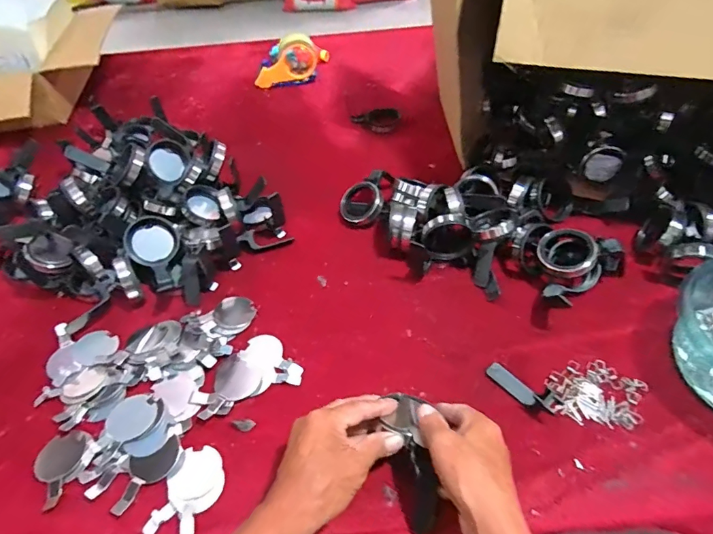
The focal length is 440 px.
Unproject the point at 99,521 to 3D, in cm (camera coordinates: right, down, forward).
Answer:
(-26.6, 26.4, 45.3)

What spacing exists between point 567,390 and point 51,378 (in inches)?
25.49

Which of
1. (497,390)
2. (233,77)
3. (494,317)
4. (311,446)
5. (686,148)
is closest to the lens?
(311,446)

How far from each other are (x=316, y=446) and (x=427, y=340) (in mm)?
239

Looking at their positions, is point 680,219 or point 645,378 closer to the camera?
point 645,378

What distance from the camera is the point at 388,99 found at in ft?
3.328

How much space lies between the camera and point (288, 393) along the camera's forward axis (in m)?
0.533

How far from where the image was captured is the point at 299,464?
388mm

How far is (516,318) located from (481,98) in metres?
0.457

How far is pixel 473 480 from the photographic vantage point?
36.4cm

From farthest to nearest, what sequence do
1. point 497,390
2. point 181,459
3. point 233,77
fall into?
point 233,77 > point 497,390 > point 181,459

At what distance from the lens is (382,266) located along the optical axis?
661 mm

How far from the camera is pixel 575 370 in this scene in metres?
0.530

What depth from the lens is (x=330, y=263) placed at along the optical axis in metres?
0.679

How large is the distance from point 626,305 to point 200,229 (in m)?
0.645

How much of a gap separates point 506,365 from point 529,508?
16.7 cm

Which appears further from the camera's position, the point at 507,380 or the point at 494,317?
the point at 494,317

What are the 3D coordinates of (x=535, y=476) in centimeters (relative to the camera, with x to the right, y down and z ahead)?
(18.8, 22.1, 46.0)

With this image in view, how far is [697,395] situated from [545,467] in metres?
0.205

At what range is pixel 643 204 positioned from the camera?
673 mm

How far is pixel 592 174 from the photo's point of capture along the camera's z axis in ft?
2.456

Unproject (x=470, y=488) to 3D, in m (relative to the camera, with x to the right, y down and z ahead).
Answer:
(0.094, 0.183, 0.359)

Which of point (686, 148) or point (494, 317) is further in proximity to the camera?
point (686, 148)
